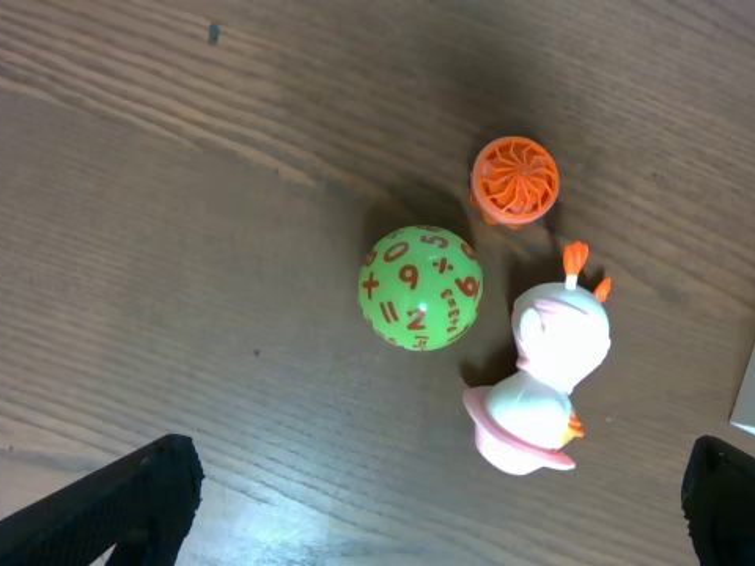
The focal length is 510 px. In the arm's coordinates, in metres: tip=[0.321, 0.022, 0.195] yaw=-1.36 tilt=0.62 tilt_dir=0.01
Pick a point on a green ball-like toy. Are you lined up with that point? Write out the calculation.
Green ball-like toy: pixel (420, 274)
Going straight down, the gripper lands at: (379, 393)
Error right in the image ≈ 0.015 m
Error up in the image ≈ 0.059 m
Image right, in the arm's axes = (cos(yaw), sin(yaw)) = (cos(-1.36), sin(-1.36)) = (0.209, -0.978)
Image up, in the arm's axes = (-sin(yaw), cos(yaw)) = (0.978, 0.209)
Move = error right × image right + error up × image up = 0.015 × (0.209, -0.978) + 0.059 × (0.978, 0.209) = (0.061, -0.002) m
New position = tip + move = (0.321, 0.022) + (0.061, -0.002) = (0.382, 0.020) m
Distance to move = √(0.061² + (-0.002)²) = 0.061 m
Lined up (within 0.02 m)? 0.061 ≥ 0.02, so no
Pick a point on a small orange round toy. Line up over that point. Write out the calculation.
Small orange round toy: pixel (515, 173)
Going straight down, the gripper lands at: (379, 393)
Error right in the image ≈ 0.073 m
Error up in the image ≈ 0.127 m
Image right, in the arm's axes = (cos(yaw), sin(yaw)) = (cos(-1.36), sin(-1.36)) = (0.209, -0.978)
Image up, in the arm's axes = (-sin(yaw), cos(yaw)) = (0.978, 0.209)
Move = error right × image right + error up × image up = 0.073 × (0.209, -0.978) + 0.127 × (0.978, 0.209) = (0.139, -0.045) m
New position = tip + move = (0.321, 0.022) + (0.139, -0.045) = (0.460, -0.023) m
Distance to move = √(0.139² + (-0.045)²) = 0.146 m
Lined up to begin with (within 0.02 m)? 0.146 ≥ 0.02, so no
